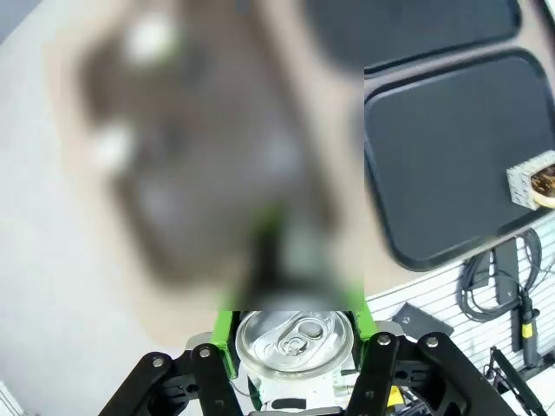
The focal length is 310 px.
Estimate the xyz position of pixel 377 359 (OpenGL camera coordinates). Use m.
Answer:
(0.030, -0.043, -0.091)

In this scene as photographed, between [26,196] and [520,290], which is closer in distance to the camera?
[26,196]

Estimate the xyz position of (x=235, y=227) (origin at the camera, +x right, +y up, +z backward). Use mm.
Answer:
(-67, -4, -432)

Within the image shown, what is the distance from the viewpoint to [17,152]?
16.73 inches

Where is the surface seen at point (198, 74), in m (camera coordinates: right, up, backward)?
(-0.115, 0.200, -0.376)

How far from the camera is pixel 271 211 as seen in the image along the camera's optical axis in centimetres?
42.2

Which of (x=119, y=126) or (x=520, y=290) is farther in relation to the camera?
(x=520, y=290)

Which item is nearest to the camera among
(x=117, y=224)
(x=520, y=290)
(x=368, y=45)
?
(x=368, y=45)

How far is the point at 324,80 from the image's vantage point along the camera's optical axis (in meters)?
0.371

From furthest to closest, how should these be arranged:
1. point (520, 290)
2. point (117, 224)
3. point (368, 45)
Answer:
point (520, 290) > point (117, 224) > point (368, 45)

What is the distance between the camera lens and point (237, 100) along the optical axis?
384mm

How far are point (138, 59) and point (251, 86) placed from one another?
0.175m

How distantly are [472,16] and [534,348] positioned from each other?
2.642ft

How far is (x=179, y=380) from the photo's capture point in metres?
0.094

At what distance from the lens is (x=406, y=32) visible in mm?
342

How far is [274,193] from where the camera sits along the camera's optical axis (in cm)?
41.5

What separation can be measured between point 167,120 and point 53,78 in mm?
251

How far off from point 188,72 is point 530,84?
20.01 inches

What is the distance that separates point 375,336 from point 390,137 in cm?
33.8

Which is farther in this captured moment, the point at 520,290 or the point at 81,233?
the point at 520,290

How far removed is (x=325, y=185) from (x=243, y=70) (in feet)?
0.615

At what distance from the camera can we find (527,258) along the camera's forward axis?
582 millimetres

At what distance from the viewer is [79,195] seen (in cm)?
43.8
